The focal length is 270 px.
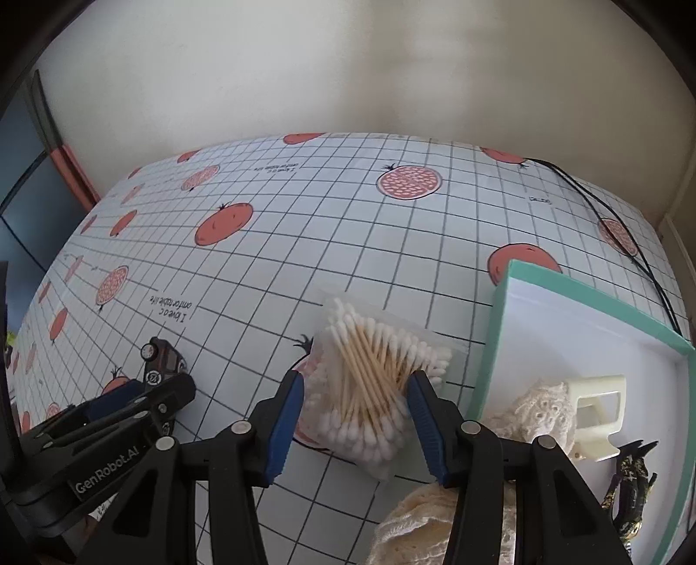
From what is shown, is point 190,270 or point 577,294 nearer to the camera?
point 577,294

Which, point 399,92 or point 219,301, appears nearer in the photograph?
point 219,301

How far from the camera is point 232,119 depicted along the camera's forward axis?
0.416 meters

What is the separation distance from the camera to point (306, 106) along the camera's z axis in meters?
0.366

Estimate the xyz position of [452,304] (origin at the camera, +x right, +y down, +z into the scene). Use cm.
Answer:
(6.6, -0.1, 17.0)

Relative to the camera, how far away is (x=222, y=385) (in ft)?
0.523

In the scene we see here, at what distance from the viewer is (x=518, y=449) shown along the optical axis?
0.065m

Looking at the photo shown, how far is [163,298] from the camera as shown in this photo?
210mm

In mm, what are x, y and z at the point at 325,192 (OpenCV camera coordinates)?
(-28, -116, 255)

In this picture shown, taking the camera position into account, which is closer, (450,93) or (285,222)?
(285,222)

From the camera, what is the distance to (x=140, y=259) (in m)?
0.254

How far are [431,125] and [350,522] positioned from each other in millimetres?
471

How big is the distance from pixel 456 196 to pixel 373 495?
0.826 ft

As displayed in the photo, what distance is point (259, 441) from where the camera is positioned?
70 millimetres

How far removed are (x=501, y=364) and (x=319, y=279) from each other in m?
0.137

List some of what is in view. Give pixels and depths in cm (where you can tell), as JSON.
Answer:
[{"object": "green-rimmed tray", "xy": [500, 330], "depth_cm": 12.2}, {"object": "cream clip", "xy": [598, 412]}, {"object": "dark figurine", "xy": [631, 491]}, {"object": "pomegranate-print tablecloth", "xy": [348, 226], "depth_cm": 22.2}]

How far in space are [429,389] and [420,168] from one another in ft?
0.822

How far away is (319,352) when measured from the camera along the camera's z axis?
153 millimetres
